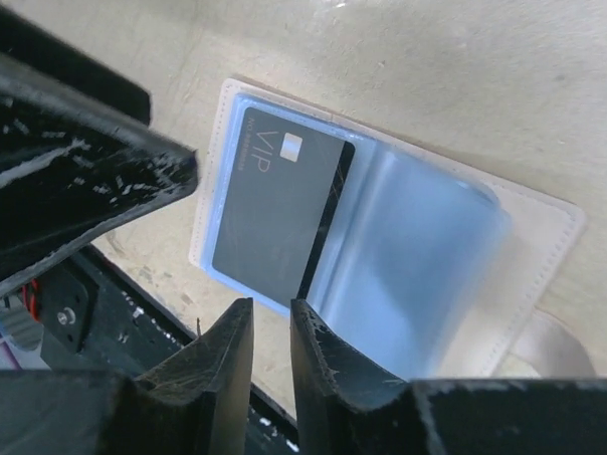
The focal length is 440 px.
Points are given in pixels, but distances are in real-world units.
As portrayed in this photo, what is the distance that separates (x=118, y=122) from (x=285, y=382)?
183mm

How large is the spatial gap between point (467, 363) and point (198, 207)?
0.155m

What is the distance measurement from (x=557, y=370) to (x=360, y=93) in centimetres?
13.2

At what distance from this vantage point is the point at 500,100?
159 mm

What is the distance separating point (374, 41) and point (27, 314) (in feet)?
1.156

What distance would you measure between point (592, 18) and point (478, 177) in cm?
5.8

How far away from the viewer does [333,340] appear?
0.101 metres

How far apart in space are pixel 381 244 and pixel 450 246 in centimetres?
2.8

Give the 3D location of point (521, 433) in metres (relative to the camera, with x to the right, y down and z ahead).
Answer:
(0.015, 0.015, 0.031)

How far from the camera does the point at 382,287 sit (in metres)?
0.188

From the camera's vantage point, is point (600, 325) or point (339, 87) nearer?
point (600, 325)

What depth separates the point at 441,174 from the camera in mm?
170

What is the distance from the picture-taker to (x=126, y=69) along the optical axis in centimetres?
24.4

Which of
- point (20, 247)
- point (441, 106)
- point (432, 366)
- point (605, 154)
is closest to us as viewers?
point (20, 247)

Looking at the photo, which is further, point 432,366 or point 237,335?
point 432,366

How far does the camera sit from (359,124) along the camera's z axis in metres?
0.186

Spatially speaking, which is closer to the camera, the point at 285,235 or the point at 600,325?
the point at 600,325

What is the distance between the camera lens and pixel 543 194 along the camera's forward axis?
158 mm

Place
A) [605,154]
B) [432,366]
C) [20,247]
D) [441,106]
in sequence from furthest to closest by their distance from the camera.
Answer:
[432,366], [441,106], [605,154], [20,247]

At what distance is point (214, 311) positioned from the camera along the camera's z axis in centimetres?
25.6

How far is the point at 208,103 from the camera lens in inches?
8.71

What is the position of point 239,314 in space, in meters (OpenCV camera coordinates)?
(-0.018, 0.024, 0.119)

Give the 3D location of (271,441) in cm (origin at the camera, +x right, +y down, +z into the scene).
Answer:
(-1.9, 12.6, 25.2)
